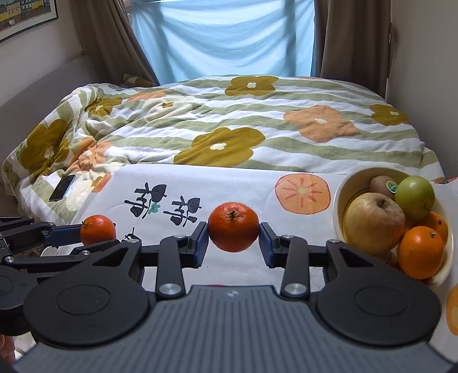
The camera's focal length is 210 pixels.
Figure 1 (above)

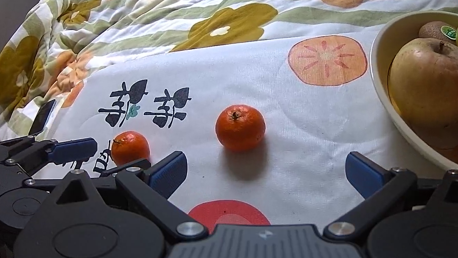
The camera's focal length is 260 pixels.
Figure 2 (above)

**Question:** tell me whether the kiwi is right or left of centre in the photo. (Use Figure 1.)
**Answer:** right

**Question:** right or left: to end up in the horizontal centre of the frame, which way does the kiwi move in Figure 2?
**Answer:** left

